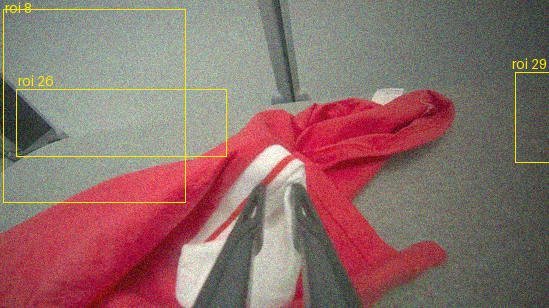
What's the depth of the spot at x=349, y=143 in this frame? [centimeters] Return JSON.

{"value_cm": 16.0}

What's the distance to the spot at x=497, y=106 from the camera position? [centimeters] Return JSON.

{"value_cm": 20.2}

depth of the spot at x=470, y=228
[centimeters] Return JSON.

{"value_cm": 12.3}

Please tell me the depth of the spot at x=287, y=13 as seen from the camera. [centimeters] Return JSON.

{"value_cm": 47.7}

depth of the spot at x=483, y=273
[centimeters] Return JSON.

{"value_cm": 10.5}

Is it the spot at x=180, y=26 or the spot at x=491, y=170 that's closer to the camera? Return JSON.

{"value": "spot at x=491, y=170"}

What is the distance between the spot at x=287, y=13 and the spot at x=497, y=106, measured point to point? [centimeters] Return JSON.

{"value_cm": 44.8}

